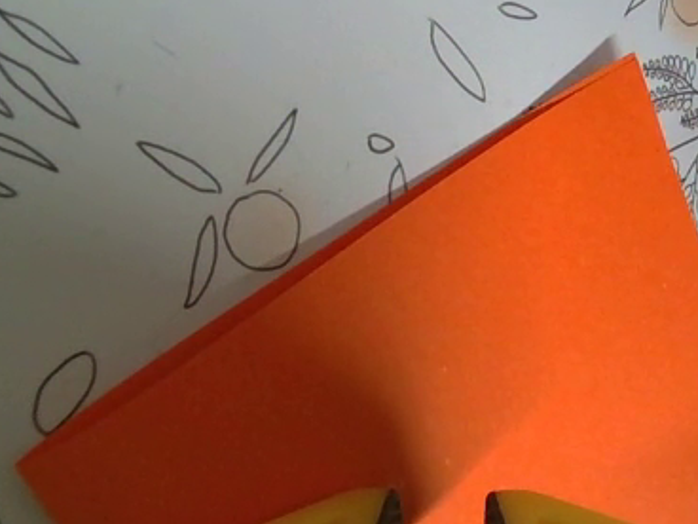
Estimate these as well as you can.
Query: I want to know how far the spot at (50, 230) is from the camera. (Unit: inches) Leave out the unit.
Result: 2.8
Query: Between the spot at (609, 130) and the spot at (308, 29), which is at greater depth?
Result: spot at (609, 130)
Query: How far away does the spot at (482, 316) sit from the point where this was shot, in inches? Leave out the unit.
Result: 4.1
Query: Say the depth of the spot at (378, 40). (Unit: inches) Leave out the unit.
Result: 3.5
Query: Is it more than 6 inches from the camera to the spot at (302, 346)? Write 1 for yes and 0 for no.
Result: 0
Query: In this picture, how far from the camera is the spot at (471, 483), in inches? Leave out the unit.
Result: 4.2
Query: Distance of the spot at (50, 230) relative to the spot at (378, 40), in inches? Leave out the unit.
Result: 1.7
